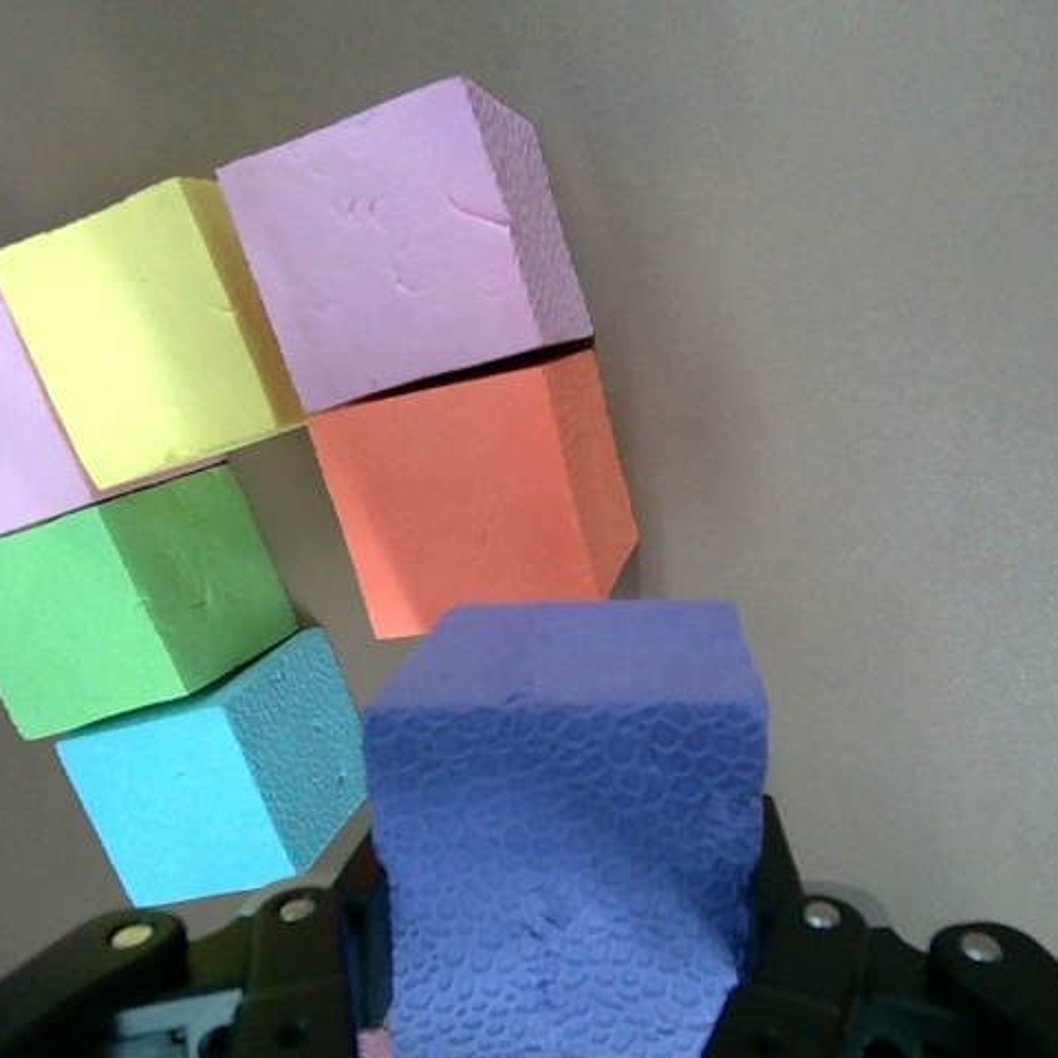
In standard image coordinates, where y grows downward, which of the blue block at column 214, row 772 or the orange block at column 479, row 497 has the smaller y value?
the orange block

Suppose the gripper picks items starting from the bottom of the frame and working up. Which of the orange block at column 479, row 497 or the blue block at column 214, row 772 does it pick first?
the blue block

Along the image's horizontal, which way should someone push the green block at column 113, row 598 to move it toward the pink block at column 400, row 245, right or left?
right

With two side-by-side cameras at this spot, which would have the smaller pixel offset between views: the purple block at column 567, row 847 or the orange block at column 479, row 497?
the orange block

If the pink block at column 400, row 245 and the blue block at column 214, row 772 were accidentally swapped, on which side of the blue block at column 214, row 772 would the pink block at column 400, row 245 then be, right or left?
left

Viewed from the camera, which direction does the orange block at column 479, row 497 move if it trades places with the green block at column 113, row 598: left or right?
left

